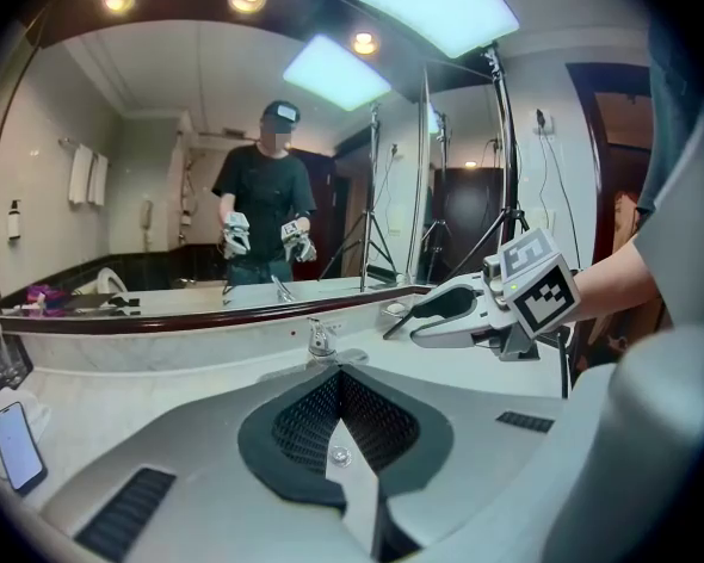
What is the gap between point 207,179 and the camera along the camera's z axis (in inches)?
55.91

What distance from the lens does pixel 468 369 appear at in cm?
41.2

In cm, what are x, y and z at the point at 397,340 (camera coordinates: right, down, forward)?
(14.2, 18.2, 53.6)

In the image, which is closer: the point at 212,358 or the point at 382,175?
the point at 212,358

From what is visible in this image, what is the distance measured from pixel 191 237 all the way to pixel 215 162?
2.874 feet

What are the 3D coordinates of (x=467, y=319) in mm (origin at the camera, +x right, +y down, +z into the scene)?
(130, 43, 185)

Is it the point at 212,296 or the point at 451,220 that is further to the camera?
the point at 451,220

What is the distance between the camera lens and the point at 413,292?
66.6 centimetres

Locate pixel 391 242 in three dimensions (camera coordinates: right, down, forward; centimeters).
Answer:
(24.3, -23.4, 106.5)

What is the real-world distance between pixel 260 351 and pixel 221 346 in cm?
9.0

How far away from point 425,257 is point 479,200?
1.301 ft

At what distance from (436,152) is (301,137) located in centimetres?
145.5

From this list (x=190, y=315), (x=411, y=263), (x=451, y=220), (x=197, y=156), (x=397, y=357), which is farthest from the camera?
(x=197, y=156)

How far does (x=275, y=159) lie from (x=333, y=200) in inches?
47.50

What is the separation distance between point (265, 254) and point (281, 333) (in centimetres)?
68.2

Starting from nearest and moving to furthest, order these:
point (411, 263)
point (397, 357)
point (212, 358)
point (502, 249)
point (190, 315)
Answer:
point (502, 249), point (190, 315), point (212, 358), point (397, 357), point (411, 263)

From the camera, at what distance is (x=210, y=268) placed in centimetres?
172.1

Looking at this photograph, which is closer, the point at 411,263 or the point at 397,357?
the point at 397,357

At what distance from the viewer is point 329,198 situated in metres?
1.92

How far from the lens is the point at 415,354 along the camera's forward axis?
0.47m

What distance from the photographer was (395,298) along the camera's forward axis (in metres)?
0.61

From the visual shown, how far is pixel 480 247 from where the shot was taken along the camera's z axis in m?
0.42

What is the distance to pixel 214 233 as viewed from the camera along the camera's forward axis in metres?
1.65
